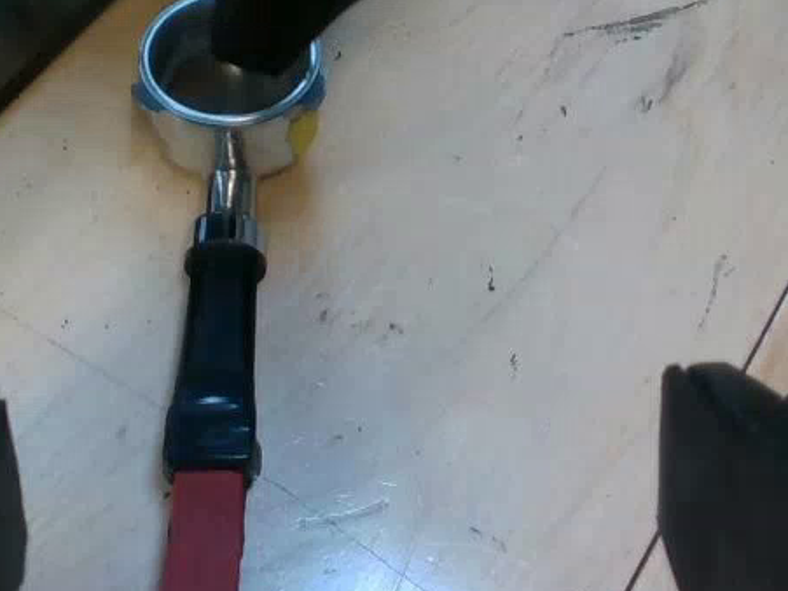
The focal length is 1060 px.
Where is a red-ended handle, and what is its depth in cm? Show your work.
Pixel: (207, 500)
Endpoints: (168, 539), (241, 545)
Size in the image = sqrt((241 - 168)^2 + (545 - 539)^2) = 73 px
Actual size ≈ 1.9 cm
Distance = focal length * actual size / size in the image = 1060 * 1.9 / 73 = 27.6 cm
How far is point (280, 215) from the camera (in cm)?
35.7
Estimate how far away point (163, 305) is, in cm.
33.9
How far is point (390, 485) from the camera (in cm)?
31.7
